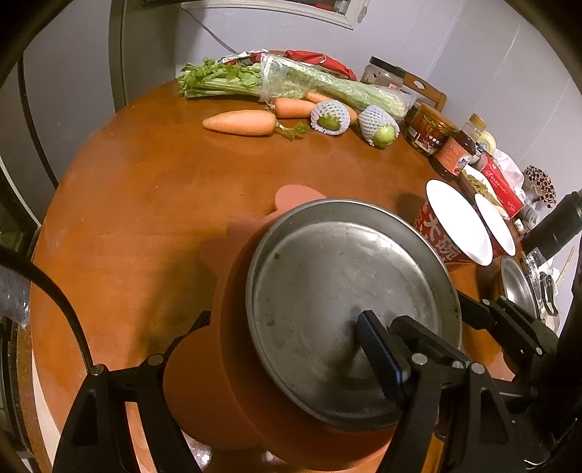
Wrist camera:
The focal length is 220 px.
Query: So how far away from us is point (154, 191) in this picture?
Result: 17.1 cm
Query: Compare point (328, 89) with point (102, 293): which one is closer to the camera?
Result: point (102, 293)
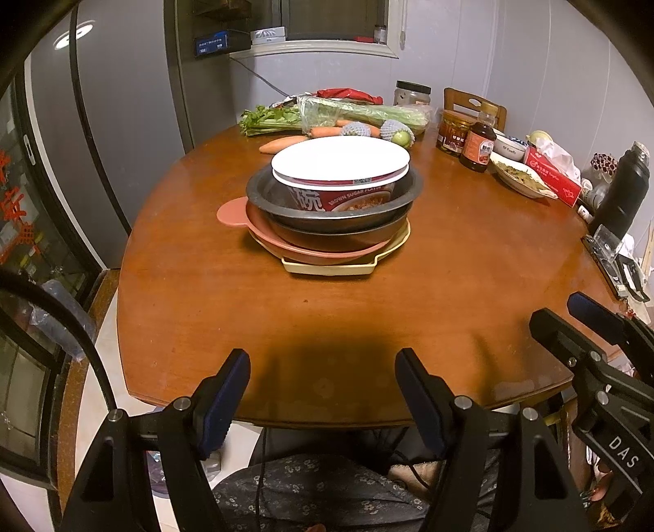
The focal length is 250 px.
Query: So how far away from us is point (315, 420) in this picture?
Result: 14.6 cm
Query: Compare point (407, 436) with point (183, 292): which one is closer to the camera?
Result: point (183, 292)
